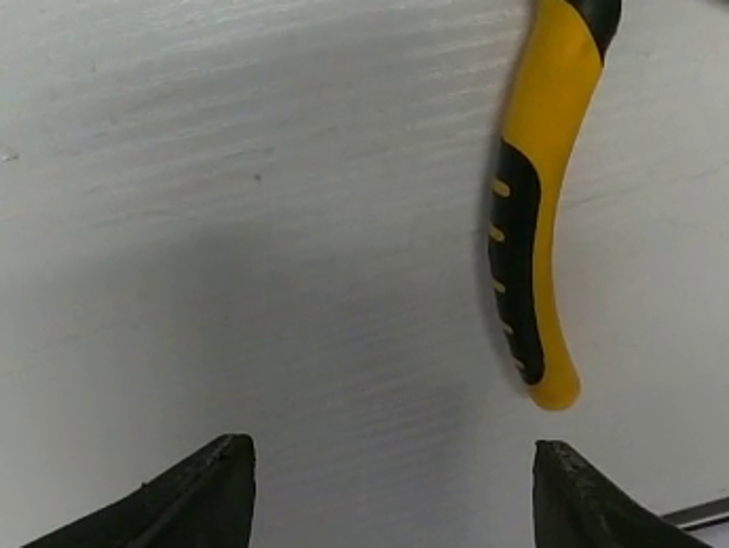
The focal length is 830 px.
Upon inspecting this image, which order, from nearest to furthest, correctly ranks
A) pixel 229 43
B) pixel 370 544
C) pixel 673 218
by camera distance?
1. pixel 229 43
2. pixel 673 218
3. pixel 370 544

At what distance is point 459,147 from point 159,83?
57 mm

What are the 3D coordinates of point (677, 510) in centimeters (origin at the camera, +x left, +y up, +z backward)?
(-8.3, -6.3, -21.0)

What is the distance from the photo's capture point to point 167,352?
17.8 cm

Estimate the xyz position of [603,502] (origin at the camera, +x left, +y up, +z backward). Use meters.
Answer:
(-0.031, -0.030, -0.105)

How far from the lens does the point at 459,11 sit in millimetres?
154

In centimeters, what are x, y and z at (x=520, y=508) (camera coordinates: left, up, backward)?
(-4.0, -6.0, -20.5)

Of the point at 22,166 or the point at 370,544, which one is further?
the point at 370,544

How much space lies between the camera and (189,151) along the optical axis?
0.16 metres

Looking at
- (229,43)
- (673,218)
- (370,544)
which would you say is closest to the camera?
(229,43)

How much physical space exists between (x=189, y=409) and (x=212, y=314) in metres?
0.02

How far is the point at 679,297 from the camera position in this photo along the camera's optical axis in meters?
0.18

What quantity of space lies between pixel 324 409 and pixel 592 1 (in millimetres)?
101

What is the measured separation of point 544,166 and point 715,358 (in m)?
0.07

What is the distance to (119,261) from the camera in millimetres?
169

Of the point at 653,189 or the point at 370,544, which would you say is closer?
the point at 653,189

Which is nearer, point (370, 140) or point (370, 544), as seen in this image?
point (370, 140)

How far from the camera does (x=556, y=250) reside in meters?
0.18

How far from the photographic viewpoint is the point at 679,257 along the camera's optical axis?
0.586 ft

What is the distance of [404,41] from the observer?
0.16m

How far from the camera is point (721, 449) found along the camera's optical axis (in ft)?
0.66

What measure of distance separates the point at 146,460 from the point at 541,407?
3.55 inches

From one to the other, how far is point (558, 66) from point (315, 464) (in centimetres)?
10.4
